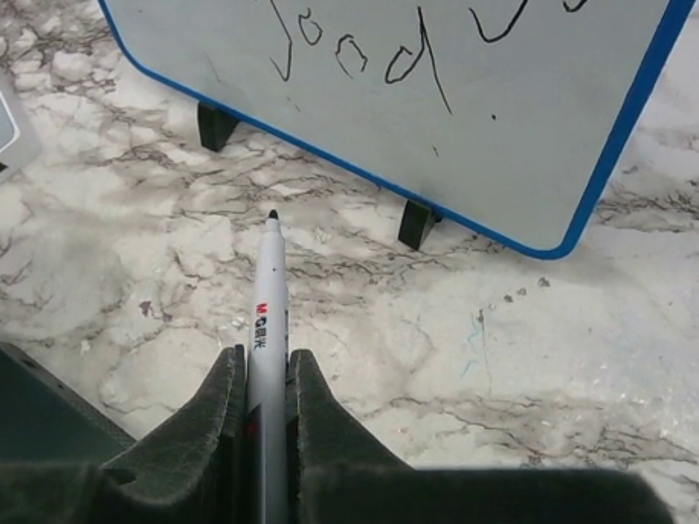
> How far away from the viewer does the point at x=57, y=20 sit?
0.444 meters.
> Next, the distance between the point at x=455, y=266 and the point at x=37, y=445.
0.248 meters.
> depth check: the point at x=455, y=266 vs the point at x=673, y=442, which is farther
The point at x=455, y=266.
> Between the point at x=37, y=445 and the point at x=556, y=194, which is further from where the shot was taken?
The point at x=37, y=445.
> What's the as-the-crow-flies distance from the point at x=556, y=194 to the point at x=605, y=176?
0.024 meters.
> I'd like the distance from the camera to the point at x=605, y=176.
0.234 meters.
